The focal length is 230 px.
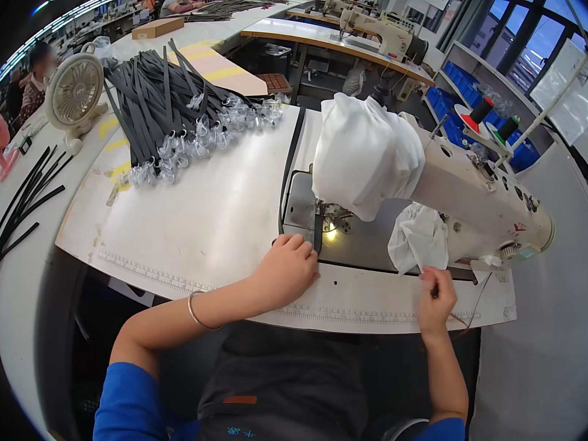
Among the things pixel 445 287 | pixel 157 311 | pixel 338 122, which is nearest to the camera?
pixel 338 122

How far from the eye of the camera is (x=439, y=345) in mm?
263

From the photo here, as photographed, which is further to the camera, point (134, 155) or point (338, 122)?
point (134, 155)

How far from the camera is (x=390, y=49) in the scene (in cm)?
97.2

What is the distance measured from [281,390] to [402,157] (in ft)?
1.463

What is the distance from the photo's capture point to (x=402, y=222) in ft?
1.407

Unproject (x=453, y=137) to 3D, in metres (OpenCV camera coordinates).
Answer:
(1.398, -0.740, 1.538)

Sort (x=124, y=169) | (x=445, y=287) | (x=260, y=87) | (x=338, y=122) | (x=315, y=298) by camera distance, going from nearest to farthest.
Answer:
1. (x=338, y=122)
2. (x=445, y=287)
3. (x=315, y=298)
4. (x=124, y=169)
5. (x=260, y=87)

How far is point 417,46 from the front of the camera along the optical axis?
0.963 m

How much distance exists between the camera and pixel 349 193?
0.241 m

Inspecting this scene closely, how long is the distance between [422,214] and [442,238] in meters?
0.070

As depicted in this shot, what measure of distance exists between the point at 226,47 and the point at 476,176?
123.7cm

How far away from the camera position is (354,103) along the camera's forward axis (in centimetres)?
20.2

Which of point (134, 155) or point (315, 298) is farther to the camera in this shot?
point (134, 155)

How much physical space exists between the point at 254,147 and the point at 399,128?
32.5 centimetres

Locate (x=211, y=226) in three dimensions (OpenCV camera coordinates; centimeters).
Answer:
(-13.9, 1.1, 36.2)

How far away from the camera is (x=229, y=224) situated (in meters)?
0.370

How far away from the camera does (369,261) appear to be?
0.383 metres

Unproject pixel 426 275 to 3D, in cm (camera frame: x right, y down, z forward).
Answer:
(19.8, 8.4, 29.2)

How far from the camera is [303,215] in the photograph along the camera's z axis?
40.5cm

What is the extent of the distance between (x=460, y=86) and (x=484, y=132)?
1.883 metres

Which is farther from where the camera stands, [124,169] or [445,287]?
[124,169]

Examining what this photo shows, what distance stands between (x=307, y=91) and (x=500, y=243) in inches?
68.35
